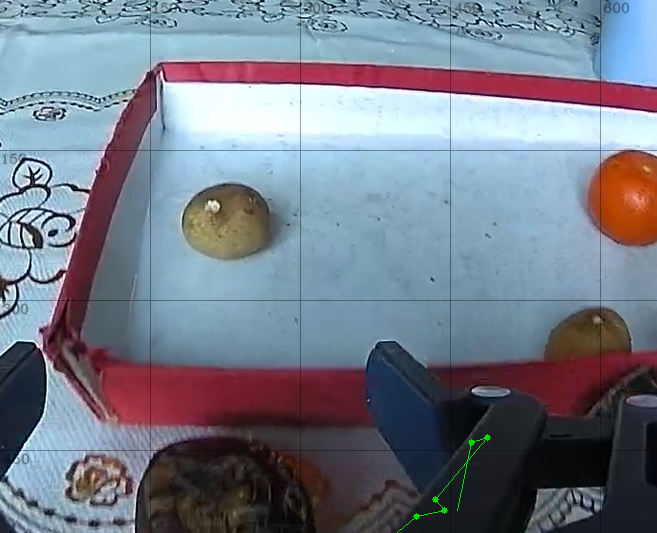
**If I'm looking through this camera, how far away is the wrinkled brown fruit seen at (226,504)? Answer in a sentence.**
It's about 16 cm away.

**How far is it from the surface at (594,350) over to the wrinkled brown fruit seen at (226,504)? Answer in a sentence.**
I get 12 cm.

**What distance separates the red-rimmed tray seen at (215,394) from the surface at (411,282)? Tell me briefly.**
Roughly 10 cm in a straight line.

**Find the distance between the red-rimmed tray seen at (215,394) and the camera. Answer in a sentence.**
The red-rimmed tray seen at (215,394) sits about 18 cm away.

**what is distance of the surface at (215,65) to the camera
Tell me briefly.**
Maybe 32 cm.

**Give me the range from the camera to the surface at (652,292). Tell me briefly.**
27 cm.

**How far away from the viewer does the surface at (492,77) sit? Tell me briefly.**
35 cm.

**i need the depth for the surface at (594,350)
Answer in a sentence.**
The camera is 21 cm from the surface at (594,350).

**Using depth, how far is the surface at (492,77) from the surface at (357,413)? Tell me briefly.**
Roughly 21 cm.

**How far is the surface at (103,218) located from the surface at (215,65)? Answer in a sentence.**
I get 12 cm.

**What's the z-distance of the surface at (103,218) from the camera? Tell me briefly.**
Around 23 cm.

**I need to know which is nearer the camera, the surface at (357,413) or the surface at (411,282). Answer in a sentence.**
It looks like the surface at (357,413) is nearer.

